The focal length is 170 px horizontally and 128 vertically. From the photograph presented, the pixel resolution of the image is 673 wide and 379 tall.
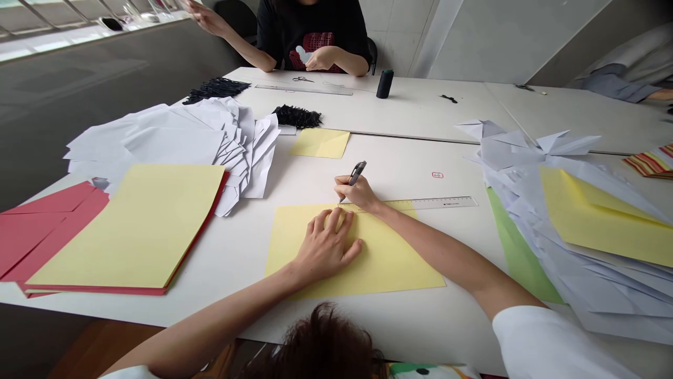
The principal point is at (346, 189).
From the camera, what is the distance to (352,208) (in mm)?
357

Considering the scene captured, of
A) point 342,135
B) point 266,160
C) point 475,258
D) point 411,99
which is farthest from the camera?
point 411,99

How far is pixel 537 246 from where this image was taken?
0.314m

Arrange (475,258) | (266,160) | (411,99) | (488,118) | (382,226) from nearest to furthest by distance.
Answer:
(475,258)
(382,226)
(266,160)
(488,118)
(411,99)

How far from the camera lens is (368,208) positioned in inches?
12.28

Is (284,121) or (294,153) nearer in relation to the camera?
(294,153)

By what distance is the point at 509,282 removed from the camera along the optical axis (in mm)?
225

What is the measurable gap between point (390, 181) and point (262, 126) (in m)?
0.378

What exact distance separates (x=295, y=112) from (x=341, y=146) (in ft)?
0.759

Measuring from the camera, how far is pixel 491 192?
0.397 meters

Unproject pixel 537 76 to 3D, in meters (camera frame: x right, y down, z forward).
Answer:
(0.822, -0.644, 0.714)

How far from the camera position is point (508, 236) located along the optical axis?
0.337m

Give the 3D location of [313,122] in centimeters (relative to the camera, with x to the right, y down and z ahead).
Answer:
(-10.5, -28.0, 52.4)

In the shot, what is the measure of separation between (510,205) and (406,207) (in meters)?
0.237

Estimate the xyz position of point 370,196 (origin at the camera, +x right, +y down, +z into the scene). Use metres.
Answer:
(0.044, 0.018, 0.315)

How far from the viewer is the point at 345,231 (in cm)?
30.6

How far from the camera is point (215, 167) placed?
39.1cm

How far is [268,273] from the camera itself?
0.928 feet

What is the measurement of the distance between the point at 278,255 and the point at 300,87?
0.834m

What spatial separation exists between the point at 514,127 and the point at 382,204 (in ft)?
2.025

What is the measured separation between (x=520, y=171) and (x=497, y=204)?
16.5 centimetres

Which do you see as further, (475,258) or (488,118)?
(488,118)

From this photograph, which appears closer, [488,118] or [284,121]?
[284,121]
